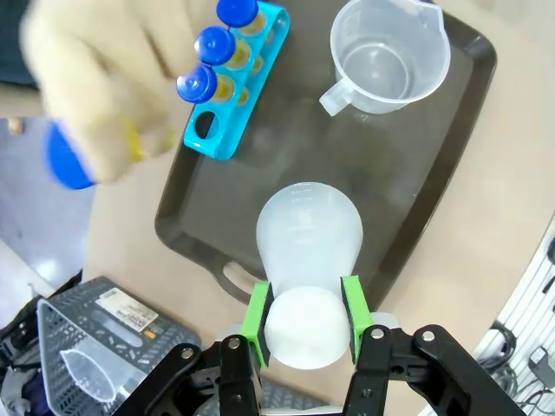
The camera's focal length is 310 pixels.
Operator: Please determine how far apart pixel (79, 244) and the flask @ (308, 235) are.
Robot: Approximately 72 inches.
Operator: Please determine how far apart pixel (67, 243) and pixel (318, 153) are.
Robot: Approximately 72 inches.
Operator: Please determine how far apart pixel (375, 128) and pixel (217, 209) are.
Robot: Approximately 8 inches.
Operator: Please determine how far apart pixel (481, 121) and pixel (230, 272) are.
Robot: Approximately 14 inches.
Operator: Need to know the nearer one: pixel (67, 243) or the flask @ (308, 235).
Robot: The flask @ (308, 235).
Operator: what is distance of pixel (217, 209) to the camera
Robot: Approximately 15 inches.
